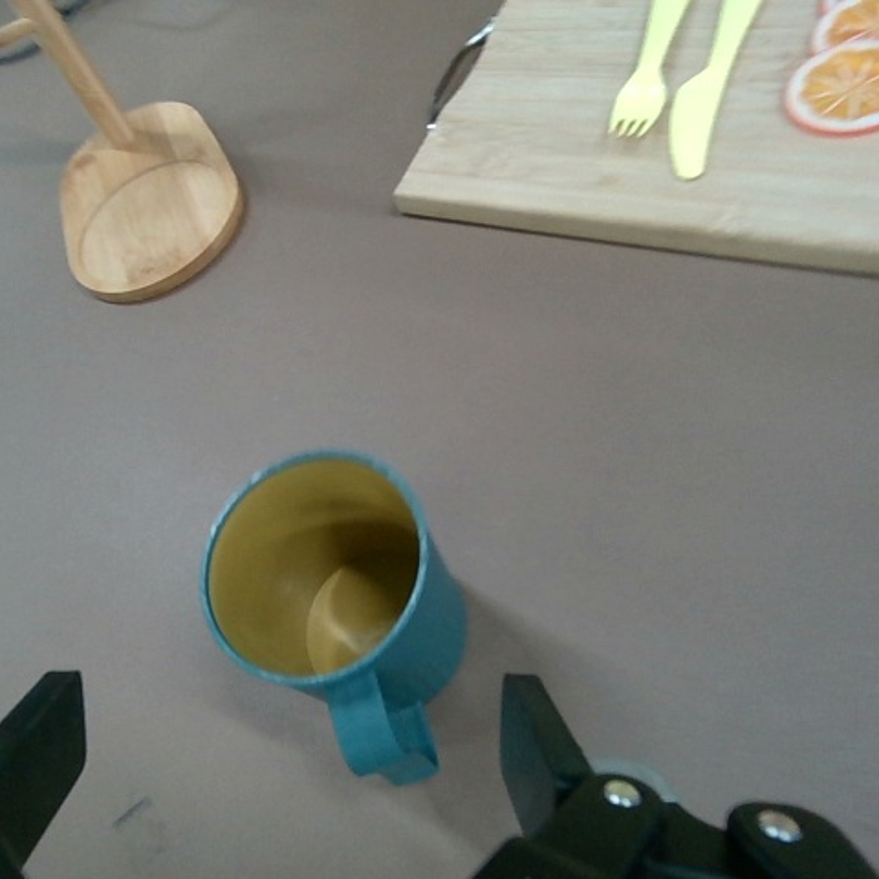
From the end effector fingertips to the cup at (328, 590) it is 6.6 inches.
